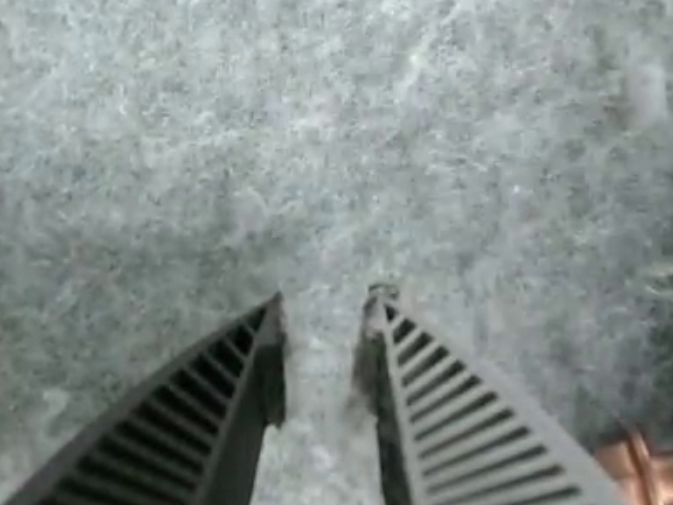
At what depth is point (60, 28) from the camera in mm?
169

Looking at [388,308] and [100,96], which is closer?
[388,308]

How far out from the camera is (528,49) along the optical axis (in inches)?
6.50

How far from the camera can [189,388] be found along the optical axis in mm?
112

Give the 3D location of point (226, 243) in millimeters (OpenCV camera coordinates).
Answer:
(-22, -2, 160)

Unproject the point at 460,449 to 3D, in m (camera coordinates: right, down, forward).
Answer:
(0.014, 0.023, 0.094)

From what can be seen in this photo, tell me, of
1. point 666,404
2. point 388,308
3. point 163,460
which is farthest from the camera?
point 666,404

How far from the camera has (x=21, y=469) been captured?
154 millimetres

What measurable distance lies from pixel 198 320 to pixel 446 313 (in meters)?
0.049

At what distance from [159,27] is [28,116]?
0.111ft

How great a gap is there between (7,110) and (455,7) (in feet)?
0.323

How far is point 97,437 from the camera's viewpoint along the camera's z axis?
0.098 metres

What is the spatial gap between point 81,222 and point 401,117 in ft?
0.229

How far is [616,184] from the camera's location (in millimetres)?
160

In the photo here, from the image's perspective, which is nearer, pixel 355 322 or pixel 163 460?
pixel 163 460

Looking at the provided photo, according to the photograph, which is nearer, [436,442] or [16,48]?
[436,442]

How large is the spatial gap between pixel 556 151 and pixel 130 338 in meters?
0.094

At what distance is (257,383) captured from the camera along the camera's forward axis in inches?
4.66

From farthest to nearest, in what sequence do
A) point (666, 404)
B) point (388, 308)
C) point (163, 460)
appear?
point (666, 404) → point (388, 308) → point (163, 460)

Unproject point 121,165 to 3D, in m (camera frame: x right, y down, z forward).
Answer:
(-0.045, -0.018, 0.163)

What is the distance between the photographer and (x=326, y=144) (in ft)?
0.533

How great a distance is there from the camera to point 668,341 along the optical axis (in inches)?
6.09
